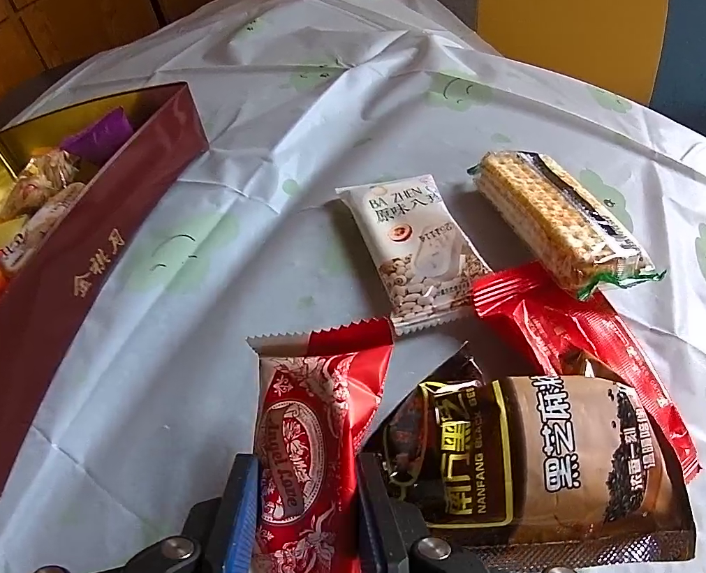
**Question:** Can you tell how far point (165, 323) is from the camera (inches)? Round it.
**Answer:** 7 inches

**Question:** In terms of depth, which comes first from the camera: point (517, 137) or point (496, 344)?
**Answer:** Point (496, 344)

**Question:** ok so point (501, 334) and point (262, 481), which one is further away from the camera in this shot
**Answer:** Point (501, 334)

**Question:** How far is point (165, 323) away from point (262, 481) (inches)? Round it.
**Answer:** 4 inches

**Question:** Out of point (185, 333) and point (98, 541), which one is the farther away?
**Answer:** Point (185, 333)

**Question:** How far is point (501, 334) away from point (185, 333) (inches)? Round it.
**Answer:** 5 inches

